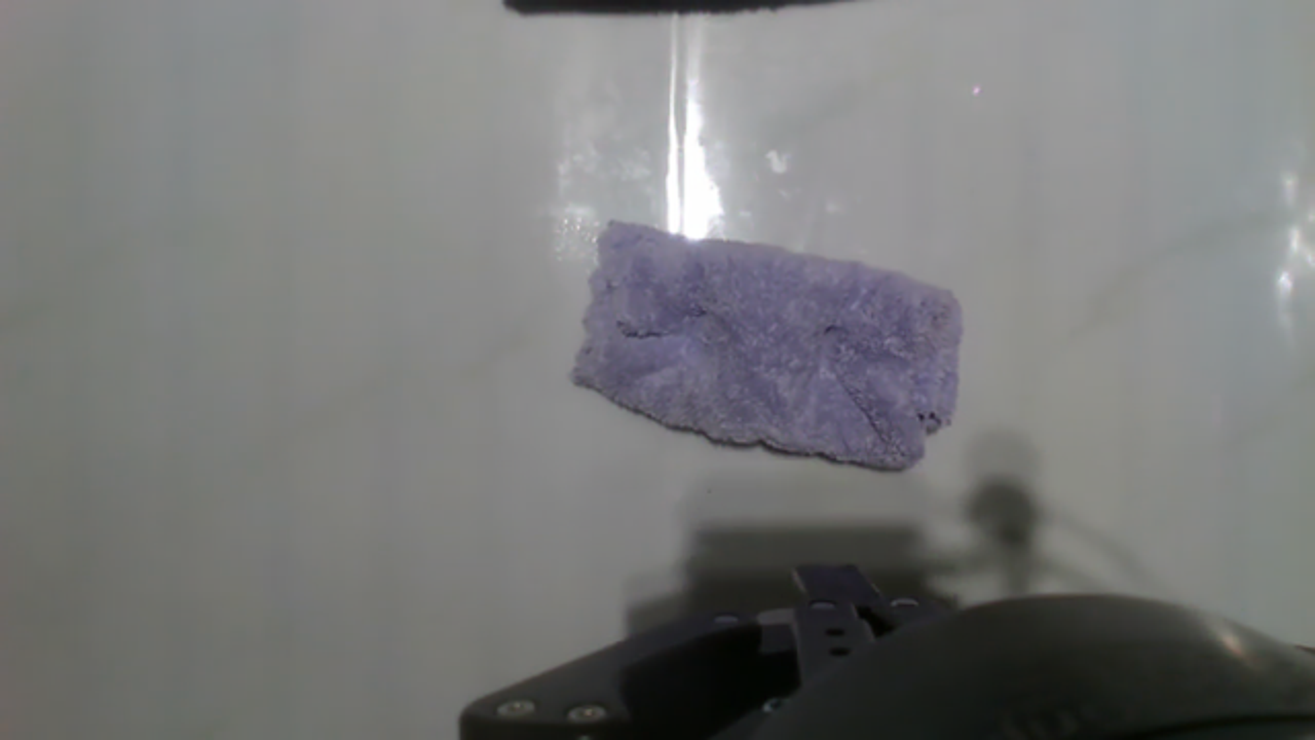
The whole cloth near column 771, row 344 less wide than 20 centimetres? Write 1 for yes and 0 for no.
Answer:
1
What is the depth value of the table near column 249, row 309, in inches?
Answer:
It's roughly 15.9 inches from the lens.
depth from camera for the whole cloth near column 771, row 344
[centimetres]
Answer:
Looks like 35.5 centimetres.
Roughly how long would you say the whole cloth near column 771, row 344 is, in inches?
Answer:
6.1 inches.
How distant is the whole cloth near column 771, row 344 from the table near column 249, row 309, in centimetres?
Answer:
It's about 22.7 centimetres.
